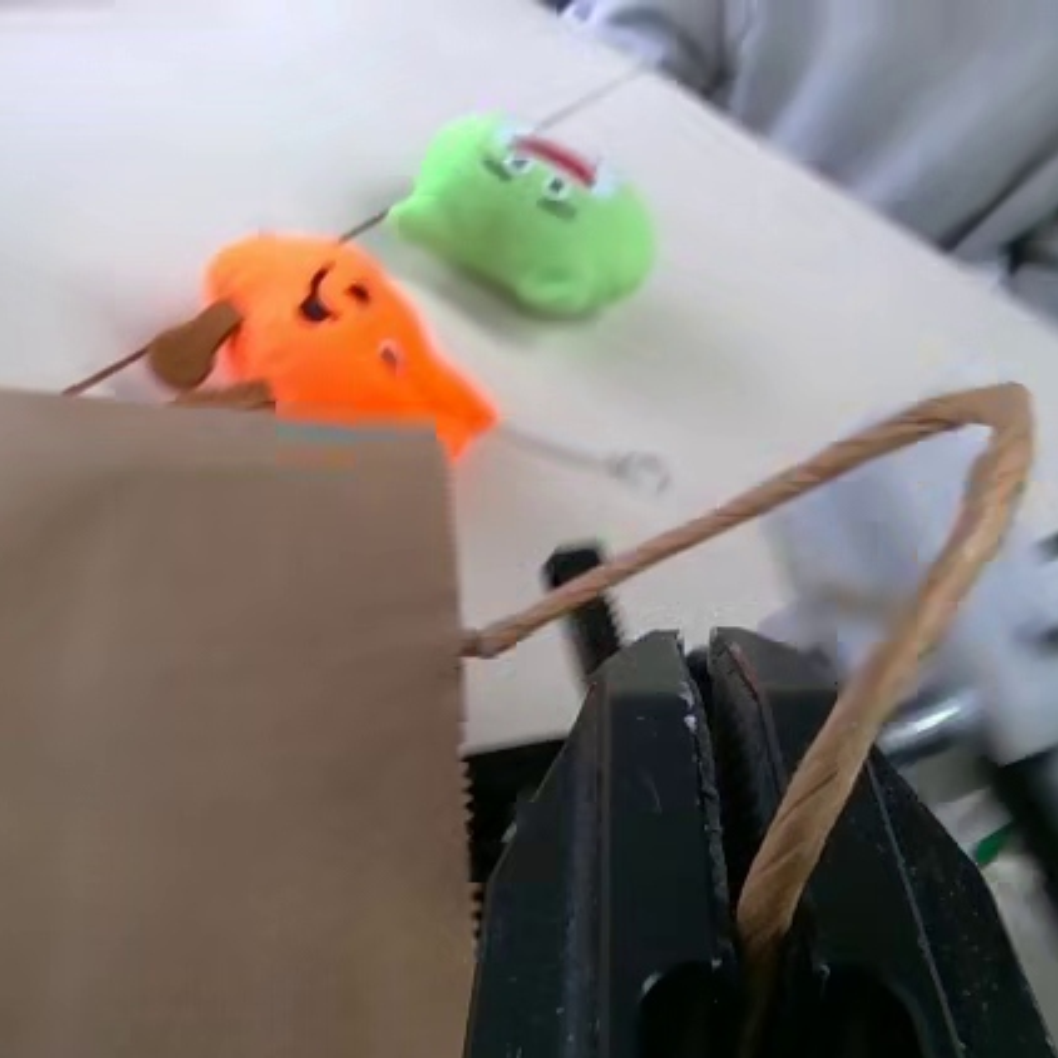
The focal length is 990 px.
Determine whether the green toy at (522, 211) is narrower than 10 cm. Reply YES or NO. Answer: YES
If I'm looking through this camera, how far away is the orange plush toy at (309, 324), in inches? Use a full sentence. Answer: The orange plush toy at (309, 324) is at a depth of 10.6 in.
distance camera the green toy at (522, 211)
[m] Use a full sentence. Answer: The green toy at (522, 211) sits 0.359 m from the camera.
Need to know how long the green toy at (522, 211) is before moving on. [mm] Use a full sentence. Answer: The overall length of the green toy at (522, 211) works out to 94 mm.
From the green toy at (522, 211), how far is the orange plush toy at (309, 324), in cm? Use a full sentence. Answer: The vector from the green toy at (522, 211) to the orange plush toy at (309, 324) has a length of 12.4 cm.
